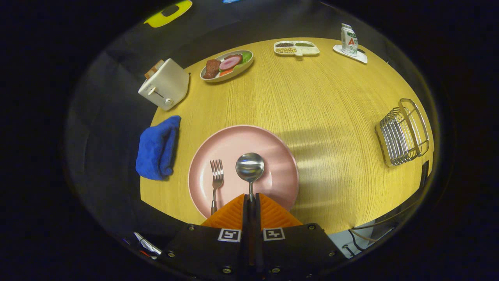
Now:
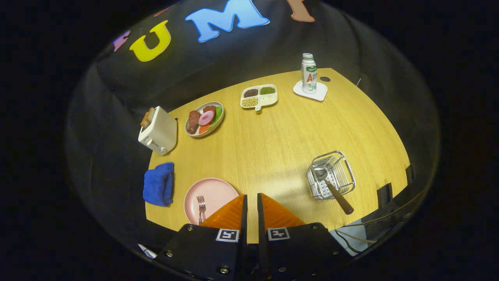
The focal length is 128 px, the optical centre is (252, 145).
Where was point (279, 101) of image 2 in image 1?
[321, 54]
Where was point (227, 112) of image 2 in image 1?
[257, 58]
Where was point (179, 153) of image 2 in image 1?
[189, 103]
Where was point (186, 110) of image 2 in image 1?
[202, 64]
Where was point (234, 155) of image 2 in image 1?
[274, 98]
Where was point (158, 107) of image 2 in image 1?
[168, 59]
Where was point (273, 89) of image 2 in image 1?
[311, 45]
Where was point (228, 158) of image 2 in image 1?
[264, 101]
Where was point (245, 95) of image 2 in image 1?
[278, 45]
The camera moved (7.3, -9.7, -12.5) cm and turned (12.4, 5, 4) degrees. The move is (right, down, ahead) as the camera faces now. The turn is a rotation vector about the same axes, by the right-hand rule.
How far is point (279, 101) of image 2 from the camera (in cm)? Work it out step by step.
In image 1: (321, 54)
Lens distortion: too large to triangulate
Depth: about 49.2 cm
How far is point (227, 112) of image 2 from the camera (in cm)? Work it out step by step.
In image 1: (257, 58)
Lens distortion: too large to triangulate
Depth: about 54.1 cm
